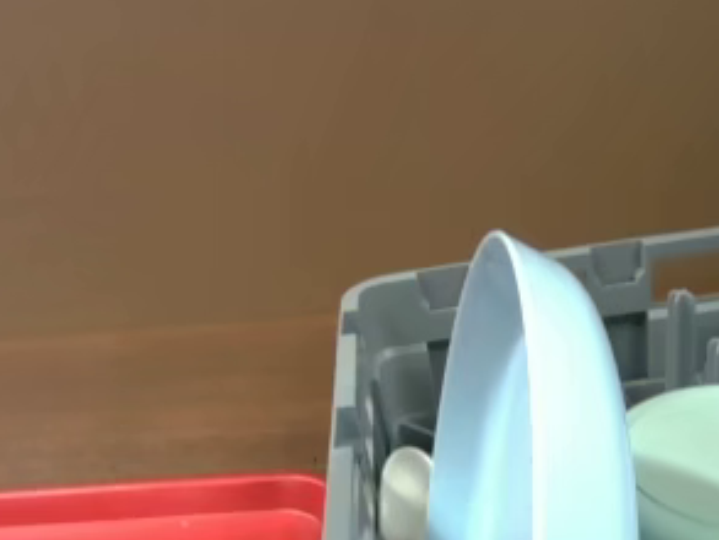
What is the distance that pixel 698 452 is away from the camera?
0.840 feet

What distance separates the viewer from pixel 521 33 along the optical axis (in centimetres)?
55.9

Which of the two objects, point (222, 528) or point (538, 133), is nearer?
point (222, 528)

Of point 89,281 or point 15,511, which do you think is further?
point 89,281

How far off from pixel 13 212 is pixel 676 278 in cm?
51.6

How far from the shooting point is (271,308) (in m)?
0.67

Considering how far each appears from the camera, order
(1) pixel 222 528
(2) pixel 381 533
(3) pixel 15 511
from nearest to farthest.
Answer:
(2) pixel 381 533 → (1) pixel 222 528 → (3) pixel 15 511

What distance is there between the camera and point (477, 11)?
21.97 inches

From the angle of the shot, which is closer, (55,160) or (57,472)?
(57,472)

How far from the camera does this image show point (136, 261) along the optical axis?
668mm

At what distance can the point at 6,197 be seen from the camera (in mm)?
665

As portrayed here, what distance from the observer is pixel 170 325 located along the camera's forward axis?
0.69 meters

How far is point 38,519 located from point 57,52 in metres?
0.35

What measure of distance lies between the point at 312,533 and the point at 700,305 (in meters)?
0.24

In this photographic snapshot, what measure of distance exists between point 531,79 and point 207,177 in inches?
10.10

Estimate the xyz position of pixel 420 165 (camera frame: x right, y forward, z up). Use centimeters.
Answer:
(4.8, 60.2, 7.8)

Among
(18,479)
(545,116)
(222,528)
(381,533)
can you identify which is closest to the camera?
(381,533)

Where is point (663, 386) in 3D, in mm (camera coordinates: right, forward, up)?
(169, 427, -65)

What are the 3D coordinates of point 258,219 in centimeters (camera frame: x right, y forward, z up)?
(-7.7, 63.8, 3.9)

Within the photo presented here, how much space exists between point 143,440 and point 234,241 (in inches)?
7.46

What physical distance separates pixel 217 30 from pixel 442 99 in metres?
0.17

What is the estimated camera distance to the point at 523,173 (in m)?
0.59

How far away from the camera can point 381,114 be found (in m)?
0.59
